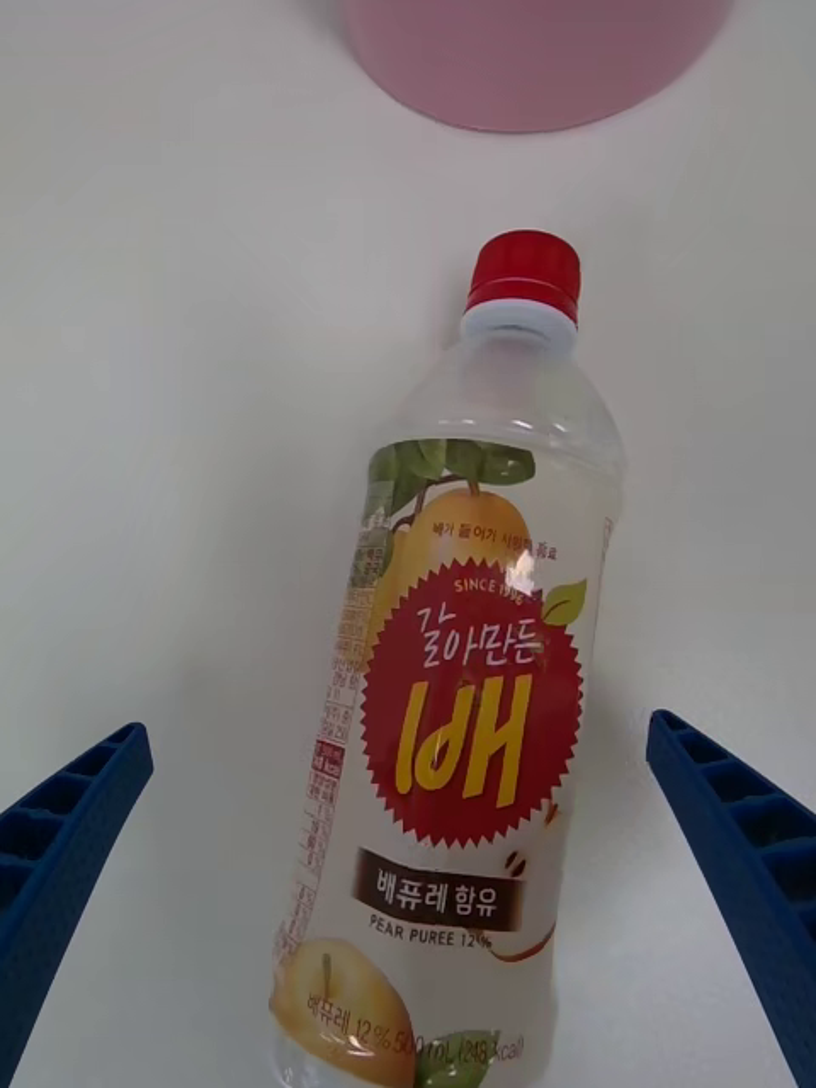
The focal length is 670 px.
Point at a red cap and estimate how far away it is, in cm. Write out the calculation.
Location: (534, 266)
Endpoints: (476, 267), (581, 280)
Apparent size = sqrt((581 - 476)^2 + (280 - 267)^2) = 106 px
True size: about 2.9 cm
Distance = focal length * true size / apparent size = 670 * 2.9 / 106 = 18.3 cm
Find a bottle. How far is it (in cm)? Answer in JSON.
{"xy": [437, 810], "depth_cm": 13.4}
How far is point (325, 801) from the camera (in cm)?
14.8
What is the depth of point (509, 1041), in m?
0.130
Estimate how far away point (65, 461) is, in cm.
23.7
